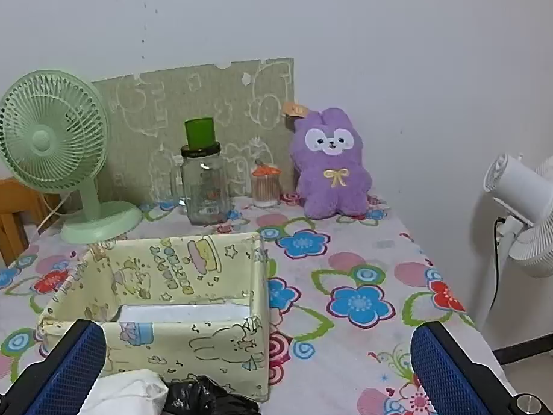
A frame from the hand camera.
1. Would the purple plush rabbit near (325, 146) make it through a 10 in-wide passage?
yes
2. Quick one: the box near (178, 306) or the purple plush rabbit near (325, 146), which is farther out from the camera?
purple plush rabbit
